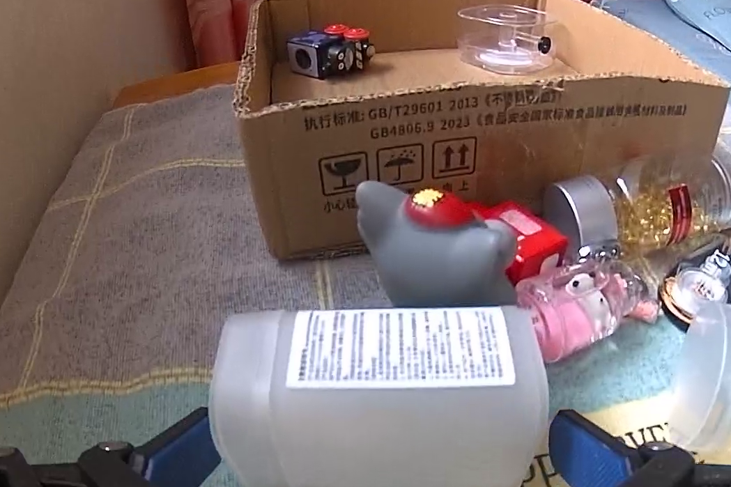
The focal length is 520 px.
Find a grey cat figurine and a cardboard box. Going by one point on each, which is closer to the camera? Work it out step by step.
Grey cat figurine: at (433, 252), depth ≈ 15.3 cm
Cardboard box: at (418, 120), depth ≈ 20.1 cm
Depths: 15.3 < 20.1
Closer: grey cat figurine
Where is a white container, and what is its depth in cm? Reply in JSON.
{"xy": [426, 406], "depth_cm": 11.9}
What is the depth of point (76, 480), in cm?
8.2
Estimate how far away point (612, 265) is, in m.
0.198
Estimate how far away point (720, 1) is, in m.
0.902
